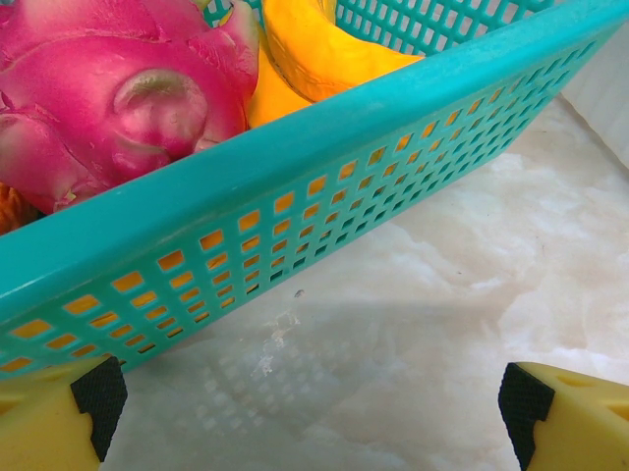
is the surface at (163, 277) closer than 4 centimetres to the camera
Write 1 for yes and 0 for no.
0
is the surface at (365, 269) closer than 9 centimetres to the camera
Write 1 for yes and 0 for no.
0
is the surface at (550, 69) closer than 6 centimetres to the camera
Write 1 for yes and 0 for no.
0
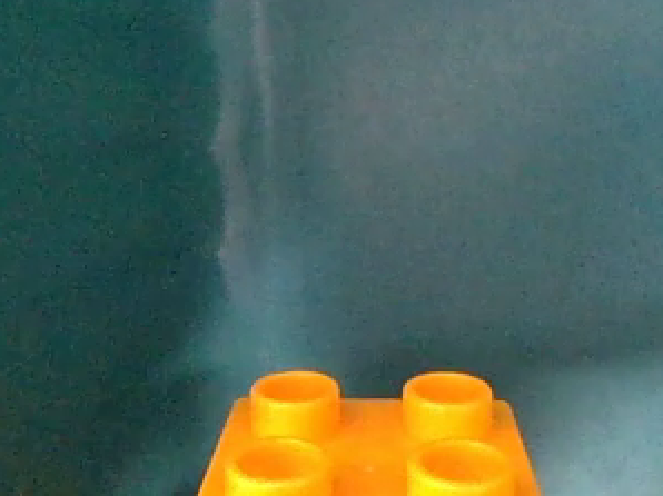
is the surface at (52, 359) closer than 5.9 centimetres to the camera
Write 1 for yes and 0 for no.
0
is the surface at (239, 32) closer than 30 centimetres to the camera
Write 1 for yes and 0 for no.
1
is the surface at (363, 325) closer than 30 centimetres to the camera
Write 1 for yes and 0 for no.
1
